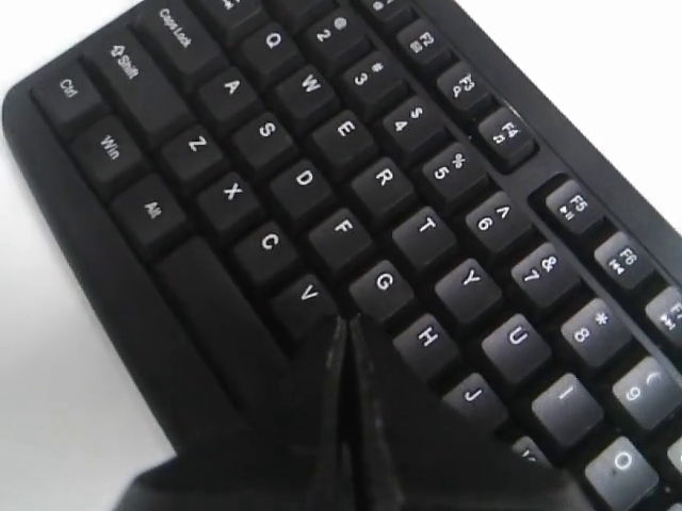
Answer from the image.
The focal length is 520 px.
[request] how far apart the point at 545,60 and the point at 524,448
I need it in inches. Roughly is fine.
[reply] Roughly 5 inches
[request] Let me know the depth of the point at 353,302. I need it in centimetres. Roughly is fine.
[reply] Roughly 14 centimetres
